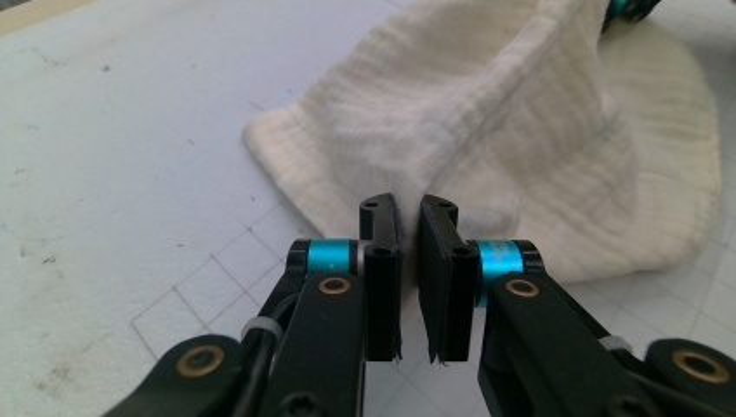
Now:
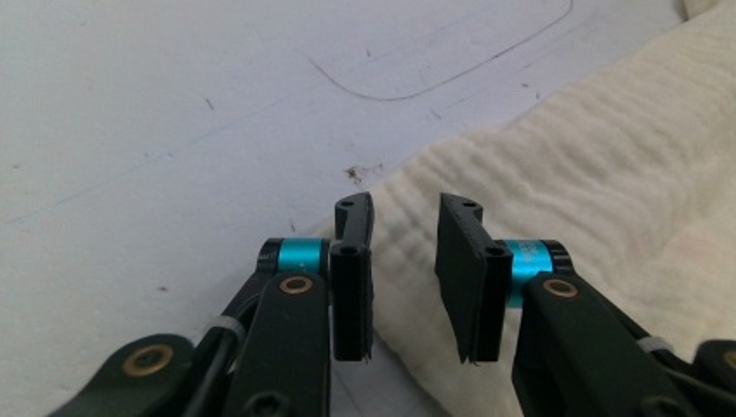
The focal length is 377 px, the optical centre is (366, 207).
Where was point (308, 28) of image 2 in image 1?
[247, 84]
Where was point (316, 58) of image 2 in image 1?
[255, 100]
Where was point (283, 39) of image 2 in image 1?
[232, 93]
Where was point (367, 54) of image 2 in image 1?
[288, 91]
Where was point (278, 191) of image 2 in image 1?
[242, 180]
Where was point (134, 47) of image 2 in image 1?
[136, 119]
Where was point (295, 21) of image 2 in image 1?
[238, 81]
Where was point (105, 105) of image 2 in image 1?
[125, 155]
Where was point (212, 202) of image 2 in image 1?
[203, 194]
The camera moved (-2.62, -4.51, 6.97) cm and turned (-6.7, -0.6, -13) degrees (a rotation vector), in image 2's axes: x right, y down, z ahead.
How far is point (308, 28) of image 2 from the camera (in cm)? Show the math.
Match in image 1: (247, 84)
Lens distortion: small
Corrected for the turn = (247, 84) rotated by (6.7, 0.6, 13) degrees = (283, 9)
Disparity in x = 283 − 308 = -25 px
Pixels from centre = 283 − 366 = -83 px
Depth = (focal length × move right − pixels from centre × move ahead) / disparity = (377 × (-2.62) − (-83) × 6.97) / (-25) = (-987.74 − (-578.51)) / (-25) = -409.23 / (-25) = 16.4 cm
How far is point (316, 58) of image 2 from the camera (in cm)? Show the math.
Match in image 1: (255, 100)
Lens distortion: small
Corrected for the turn = (255, 100) rotated by (6.7, 0.6, 13) degrees = (287, 28)
Disparity in y = 28 − 58 = -30 px
Pixels from centre = 28 − 207 = -179 px
Depth = (focal length × move down − pixels from centre × move ahead) / disparity = (377 × (-4.51) − (-179) × 6.97) / (-30) = (-1700.27 − (-1247.63)) / (-30) = -452.64 / (-30) = 15.1 cm
